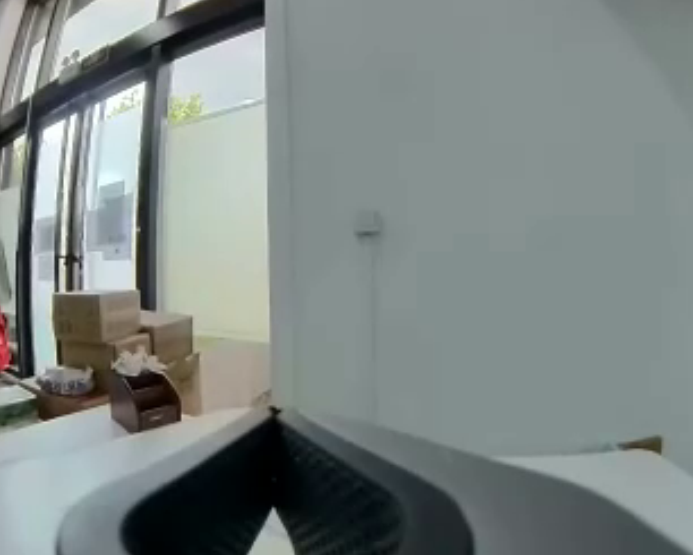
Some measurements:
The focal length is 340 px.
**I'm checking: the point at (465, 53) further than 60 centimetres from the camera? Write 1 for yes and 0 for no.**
1

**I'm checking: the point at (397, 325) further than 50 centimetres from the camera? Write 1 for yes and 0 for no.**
1

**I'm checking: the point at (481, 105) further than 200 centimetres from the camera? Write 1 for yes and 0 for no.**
0

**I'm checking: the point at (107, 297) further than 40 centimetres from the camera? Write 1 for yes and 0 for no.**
1

